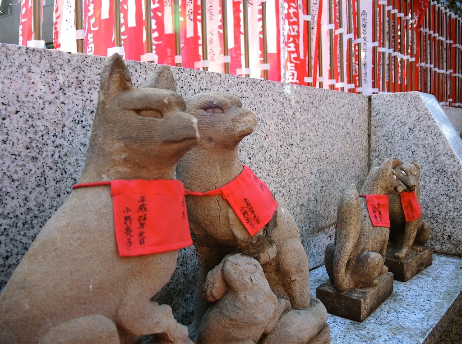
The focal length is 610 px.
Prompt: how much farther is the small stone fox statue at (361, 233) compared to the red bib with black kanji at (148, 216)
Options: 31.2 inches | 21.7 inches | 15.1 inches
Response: 21.7 inches

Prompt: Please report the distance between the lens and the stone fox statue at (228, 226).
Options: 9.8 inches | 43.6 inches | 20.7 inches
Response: 43.6 inches

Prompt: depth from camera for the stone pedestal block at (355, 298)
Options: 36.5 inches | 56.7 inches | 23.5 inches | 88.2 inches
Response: 56.7 inches

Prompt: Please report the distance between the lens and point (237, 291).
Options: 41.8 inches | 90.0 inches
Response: 41.8 inches

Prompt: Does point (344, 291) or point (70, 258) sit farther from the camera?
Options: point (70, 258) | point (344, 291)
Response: point (344, 291)

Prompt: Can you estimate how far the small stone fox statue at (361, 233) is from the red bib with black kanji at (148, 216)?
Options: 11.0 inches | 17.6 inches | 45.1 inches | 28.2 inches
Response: 28.2 inches

